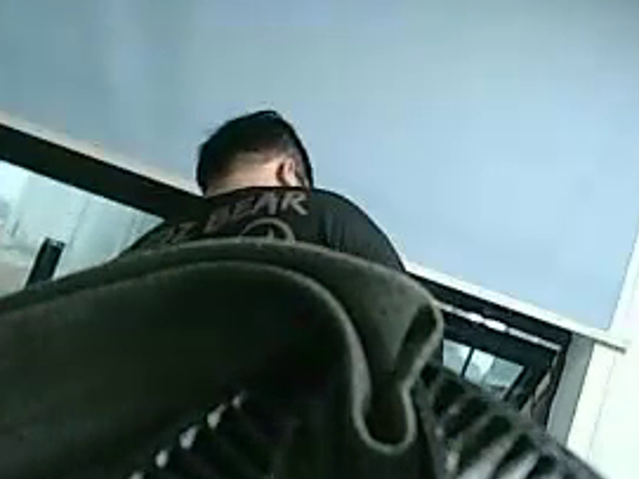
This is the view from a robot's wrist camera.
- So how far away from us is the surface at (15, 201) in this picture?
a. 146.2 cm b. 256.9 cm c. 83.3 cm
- b
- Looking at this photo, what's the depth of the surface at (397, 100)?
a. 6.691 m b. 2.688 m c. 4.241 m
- b
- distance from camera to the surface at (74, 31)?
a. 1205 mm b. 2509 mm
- b
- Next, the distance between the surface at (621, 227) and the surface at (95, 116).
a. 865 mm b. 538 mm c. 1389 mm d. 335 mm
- c
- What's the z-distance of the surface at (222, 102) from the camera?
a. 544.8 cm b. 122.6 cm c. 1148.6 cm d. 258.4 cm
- d
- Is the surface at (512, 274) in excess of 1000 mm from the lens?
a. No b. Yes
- b
